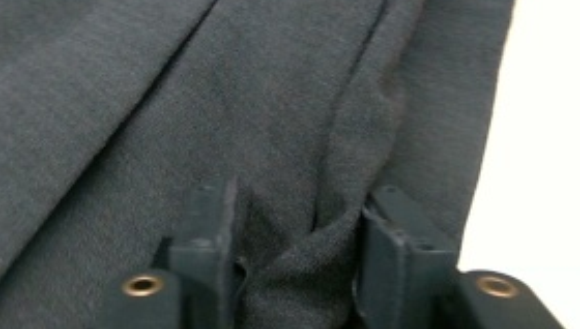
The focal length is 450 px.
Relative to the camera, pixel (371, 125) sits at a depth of 0.123 m.
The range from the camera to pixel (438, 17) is 0.165 m.
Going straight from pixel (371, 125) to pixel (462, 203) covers 0.030 m.
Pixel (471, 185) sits 0.118 m from the camera.
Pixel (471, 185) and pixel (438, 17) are 0.074 m apart.
